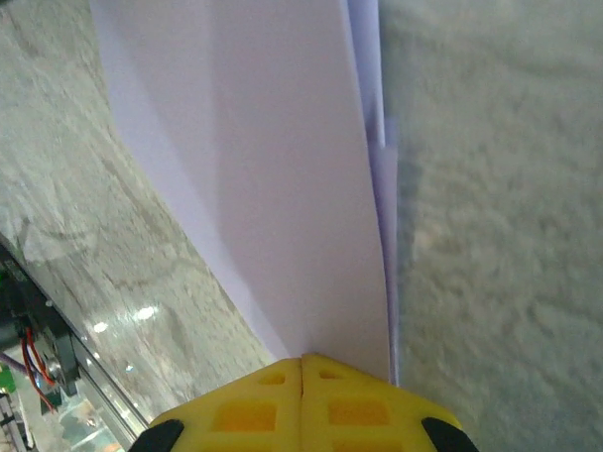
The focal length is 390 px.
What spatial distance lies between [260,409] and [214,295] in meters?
0.050

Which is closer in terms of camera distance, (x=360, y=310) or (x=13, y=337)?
(x=360, y=310)

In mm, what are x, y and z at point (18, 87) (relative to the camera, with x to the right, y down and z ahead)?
(-139, -68, 188)

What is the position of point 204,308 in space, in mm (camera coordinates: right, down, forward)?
(-31, 26, 122)

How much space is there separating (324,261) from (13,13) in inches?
7.12

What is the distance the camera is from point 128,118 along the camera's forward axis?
0.120m

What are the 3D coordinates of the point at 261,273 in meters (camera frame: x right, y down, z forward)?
(-0.010, 0.012, 0.095)

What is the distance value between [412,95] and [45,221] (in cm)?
24.0

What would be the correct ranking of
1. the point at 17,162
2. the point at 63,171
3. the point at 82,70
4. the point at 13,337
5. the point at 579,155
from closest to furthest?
1. the point at 579,155
2. the point at 82,70
3. the point at 63,171
4. the point at 17,162
5. the point at 13,337

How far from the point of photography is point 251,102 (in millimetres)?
79

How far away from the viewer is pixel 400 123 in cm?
6.1

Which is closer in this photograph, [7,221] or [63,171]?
[63,171]

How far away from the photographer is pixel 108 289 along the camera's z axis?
18.2 cm

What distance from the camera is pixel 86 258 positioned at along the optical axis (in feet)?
0.625

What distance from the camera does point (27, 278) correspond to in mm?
319

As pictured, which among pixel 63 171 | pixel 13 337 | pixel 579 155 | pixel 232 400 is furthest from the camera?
pixel 13 337

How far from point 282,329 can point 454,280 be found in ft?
0.156

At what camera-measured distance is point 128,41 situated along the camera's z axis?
10.8 centimetres

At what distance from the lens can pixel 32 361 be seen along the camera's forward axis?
316mm

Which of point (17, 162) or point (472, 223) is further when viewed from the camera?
point (17, 162)

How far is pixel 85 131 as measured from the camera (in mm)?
147

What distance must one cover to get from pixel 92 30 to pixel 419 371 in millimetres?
134
